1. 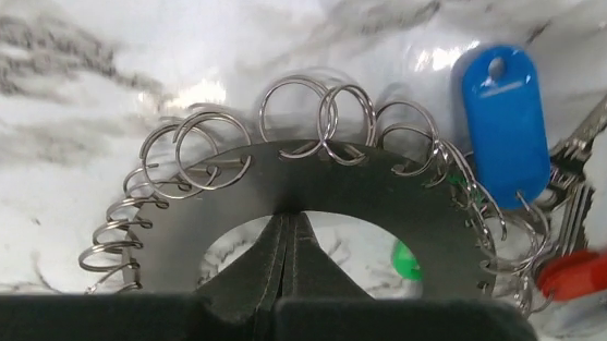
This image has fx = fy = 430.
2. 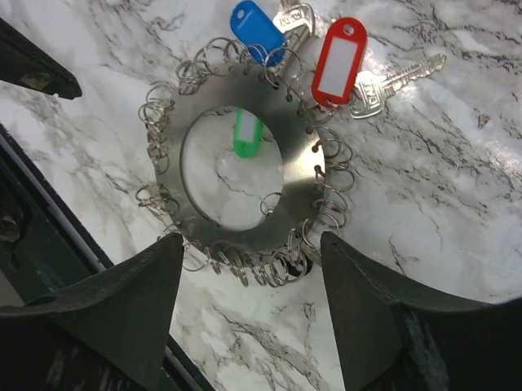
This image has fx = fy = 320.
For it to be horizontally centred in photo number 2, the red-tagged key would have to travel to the left.
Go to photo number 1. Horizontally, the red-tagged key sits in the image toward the right.
